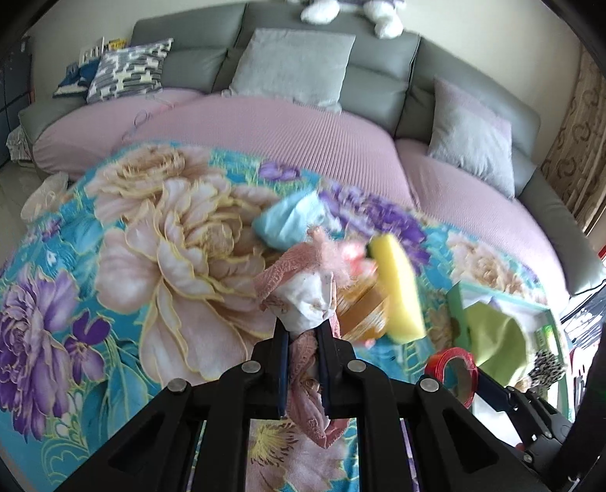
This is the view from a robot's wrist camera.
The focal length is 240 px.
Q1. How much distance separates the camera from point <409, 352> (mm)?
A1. 208 mm.

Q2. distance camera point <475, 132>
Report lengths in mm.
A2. 592 mm.

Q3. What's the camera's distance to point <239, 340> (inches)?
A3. 7.4 in.

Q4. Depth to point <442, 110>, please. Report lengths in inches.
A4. 24.9 in.

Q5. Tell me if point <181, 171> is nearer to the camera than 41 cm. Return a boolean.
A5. True

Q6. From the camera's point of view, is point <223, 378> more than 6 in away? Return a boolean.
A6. False

